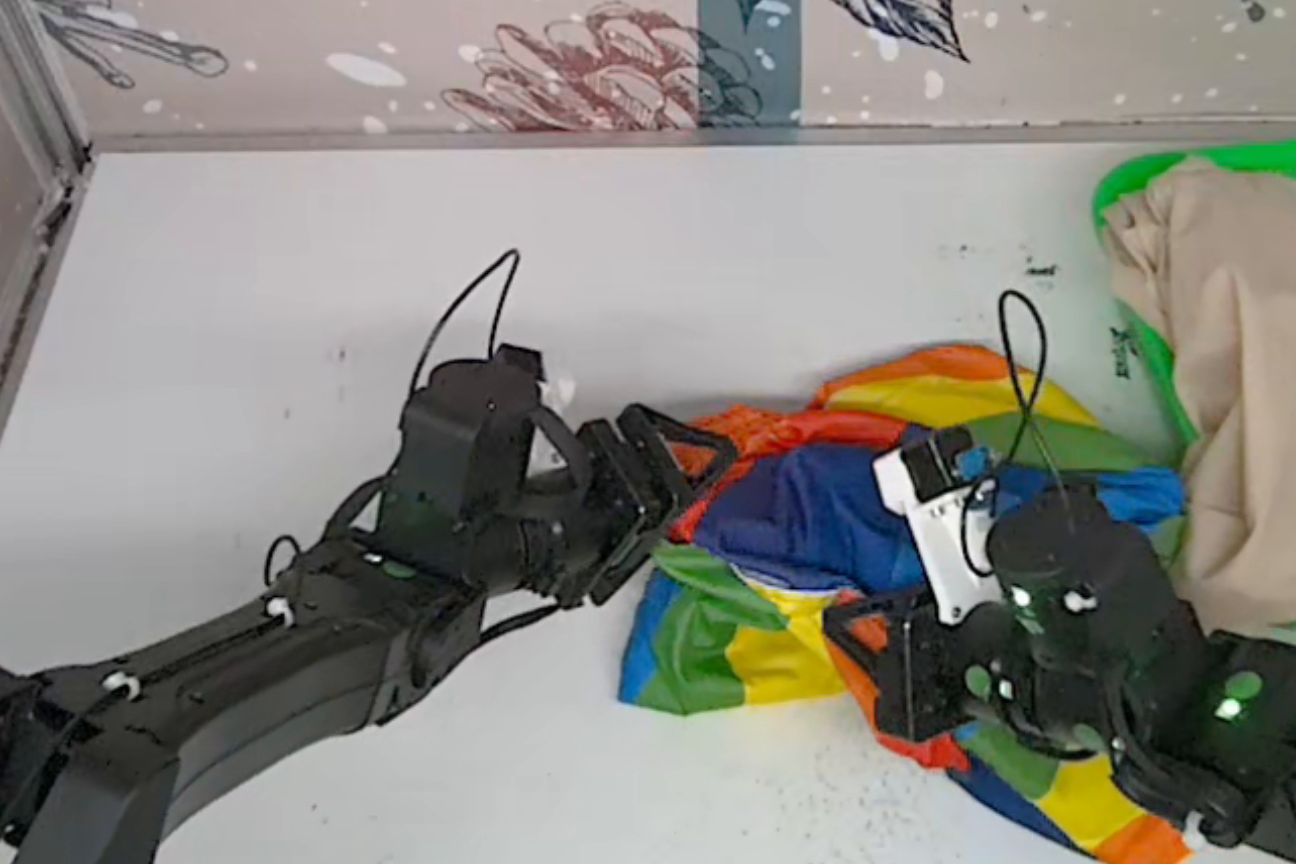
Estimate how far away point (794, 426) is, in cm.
93.7
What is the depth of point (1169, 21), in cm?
122.6
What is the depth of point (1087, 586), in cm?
61.5
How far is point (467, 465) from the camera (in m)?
0.693
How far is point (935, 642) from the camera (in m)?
0.726
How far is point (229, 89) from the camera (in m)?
1.257
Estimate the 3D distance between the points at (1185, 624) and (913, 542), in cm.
14.3
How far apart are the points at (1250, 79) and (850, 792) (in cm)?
71.8
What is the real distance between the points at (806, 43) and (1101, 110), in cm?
27.3
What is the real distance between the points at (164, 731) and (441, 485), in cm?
22.1
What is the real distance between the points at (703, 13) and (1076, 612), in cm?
71.7
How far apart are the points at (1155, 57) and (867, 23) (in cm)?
25.1
